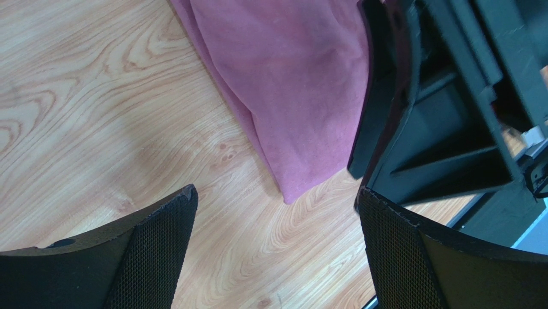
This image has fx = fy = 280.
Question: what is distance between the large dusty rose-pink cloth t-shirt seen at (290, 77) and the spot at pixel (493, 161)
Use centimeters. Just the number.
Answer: 16.9

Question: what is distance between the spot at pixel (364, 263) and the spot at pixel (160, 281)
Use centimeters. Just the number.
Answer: 29.1

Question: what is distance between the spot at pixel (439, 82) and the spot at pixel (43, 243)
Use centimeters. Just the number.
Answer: 27.9

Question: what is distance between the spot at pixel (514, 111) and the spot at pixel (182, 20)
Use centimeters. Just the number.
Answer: 21.6

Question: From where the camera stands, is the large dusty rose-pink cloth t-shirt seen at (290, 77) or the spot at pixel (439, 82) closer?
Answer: spot at pixel (439, 82)

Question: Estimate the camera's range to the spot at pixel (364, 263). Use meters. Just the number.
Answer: 0.340

